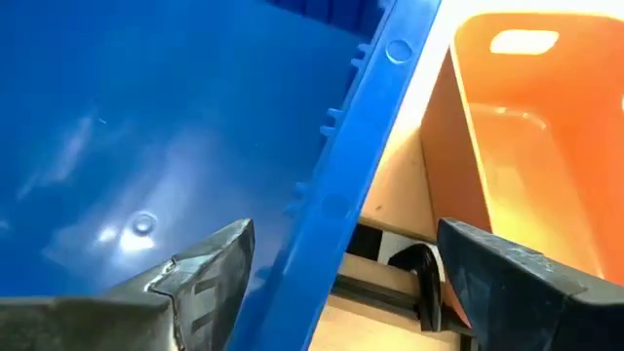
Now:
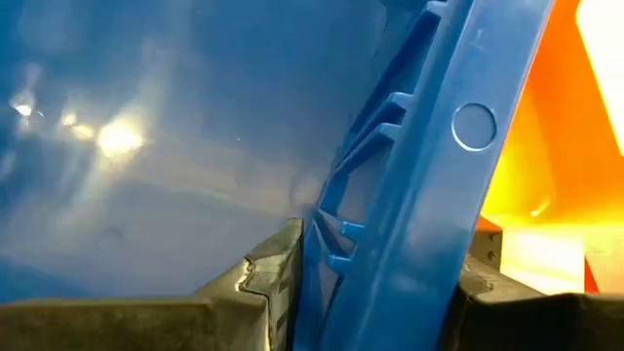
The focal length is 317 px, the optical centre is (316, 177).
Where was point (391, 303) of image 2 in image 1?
moved
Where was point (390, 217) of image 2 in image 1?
on the gripper
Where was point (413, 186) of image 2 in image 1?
moved
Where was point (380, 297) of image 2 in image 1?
moved
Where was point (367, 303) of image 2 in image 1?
moved
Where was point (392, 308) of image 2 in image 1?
moved
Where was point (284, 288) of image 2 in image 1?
on the gripper
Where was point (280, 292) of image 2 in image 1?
on the gripper
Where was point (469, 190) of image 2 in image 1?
moved
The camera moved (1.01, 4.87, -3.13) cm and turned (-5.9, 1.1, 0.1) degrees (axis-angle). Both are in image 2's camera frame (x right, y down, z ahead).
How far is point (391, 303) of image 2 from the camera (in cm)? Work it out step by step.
Same point in image 1: it moved, so can't triangulate
Depth by eye ~ 6.0 cm
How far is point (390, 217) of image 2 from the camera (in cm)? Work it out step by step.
Same point in image 1: it moves with the camera, so can't triangulate
Depth by eye ~ 6.2 cm
